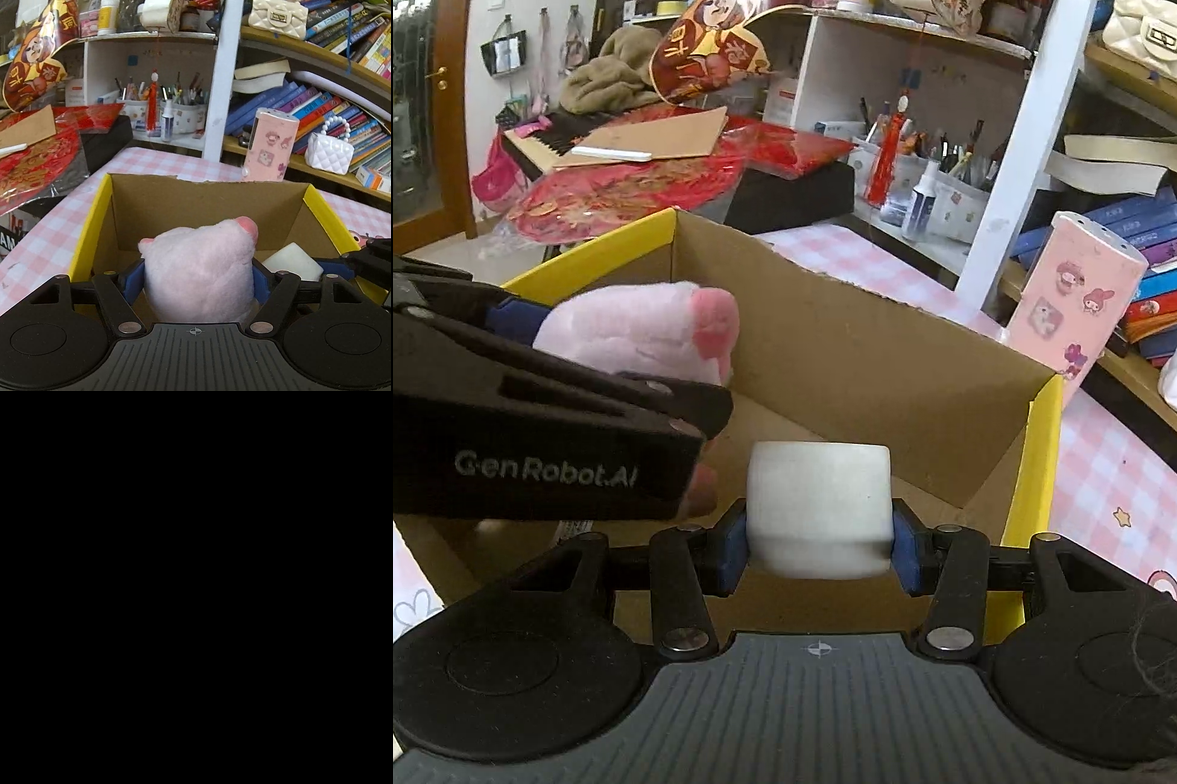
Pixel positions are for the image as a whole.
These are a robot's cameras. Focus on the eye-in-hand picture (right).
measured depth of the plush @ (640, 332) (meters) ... 0.121
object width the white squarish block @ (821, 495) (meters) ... 0.040
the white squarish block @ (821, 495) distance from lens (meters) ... 0.118
